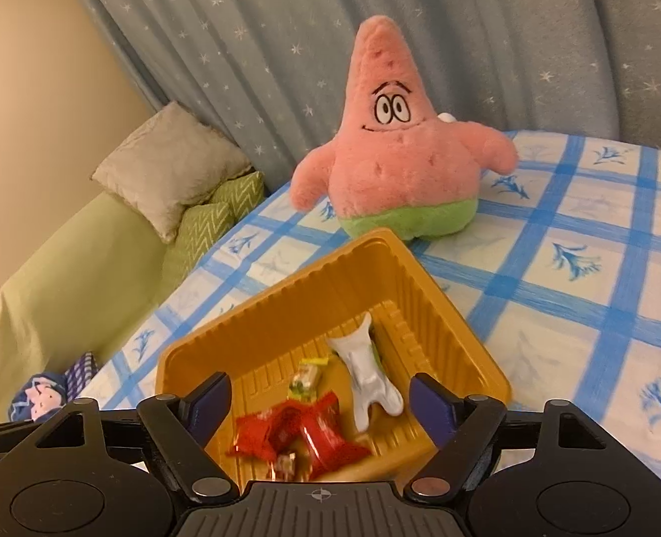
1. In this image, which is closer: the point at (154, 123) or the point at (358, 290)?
Going with the point at (358, 290).
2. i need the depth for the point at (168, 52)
Maybe 1064 mm.
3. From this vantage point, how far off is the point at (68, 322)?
It's 1070 mm away.
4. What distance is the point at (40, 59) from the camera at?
Its depth is about 1006 mm.
